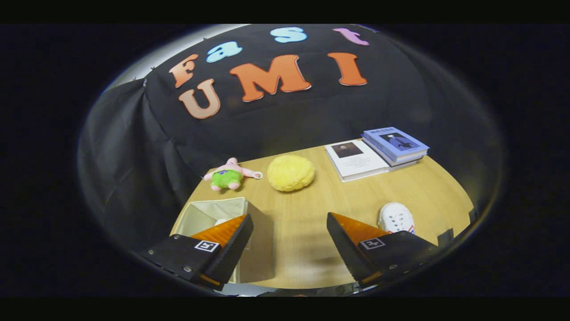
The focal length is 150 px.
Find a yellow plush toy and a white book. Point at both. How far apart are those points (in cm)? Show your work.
Yellow plush toy: at (291, 168), depth: about 42.4 cm
White book: at (357, 162), depth: about 49.6 cm
Gap across the image: about 24.4 cm
Depth gap = 49.6 - 42.4 = 7.2 cm
Distance = sqrt(gap across the image^2 + depth gap^2) = sqrt(24.4^2 + 7.2^2) = 25.4 cm
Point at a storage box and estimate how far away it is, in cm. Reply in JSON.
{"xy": [201, 213], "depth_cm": 32.3}
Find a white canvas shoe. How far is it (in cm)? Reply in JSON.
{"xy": [394, 215], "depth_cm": 23.9}
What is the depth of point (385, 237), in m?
0.074
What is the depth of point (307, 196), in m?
0.438
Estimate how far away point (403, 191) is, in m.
0.348
